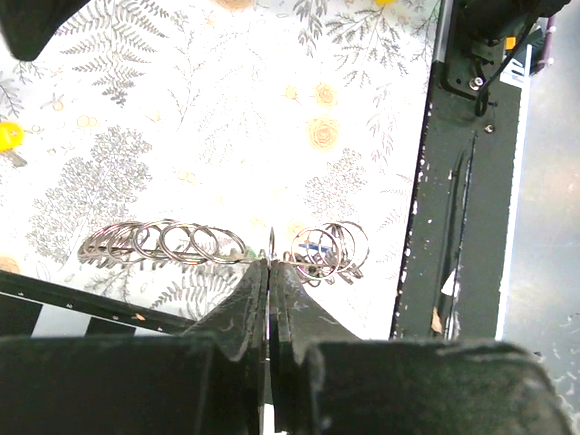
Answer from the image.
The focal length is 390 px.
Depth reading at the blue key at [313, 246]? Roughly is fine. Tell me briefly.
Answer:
About 37 cm from the camera.
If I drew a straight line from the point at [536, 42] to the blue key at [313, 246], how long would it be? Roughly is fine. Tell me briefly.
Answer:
Just about 40 cm.
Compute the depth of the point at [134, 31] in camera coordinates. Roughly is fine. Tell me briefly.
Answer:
Estimated at 36 cm.
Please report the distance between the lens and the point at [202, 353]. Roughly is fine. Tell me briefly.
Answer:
Around 3 cm.
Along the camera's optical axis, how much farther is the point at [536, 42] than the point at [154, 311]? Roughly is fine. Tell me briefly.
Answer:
Close to 18 cm.
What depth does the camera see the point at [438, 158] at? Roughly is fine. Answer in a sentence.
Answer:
The camera is 43 cm from the point at [438, 158].
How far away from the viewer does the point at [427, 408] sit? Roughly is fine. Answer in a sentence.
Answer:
The camera is 3 cm from the point at [427, 408].
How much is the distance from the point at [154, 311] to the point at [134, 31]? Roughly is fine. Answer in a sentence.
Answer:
The distance is about 26 cm.
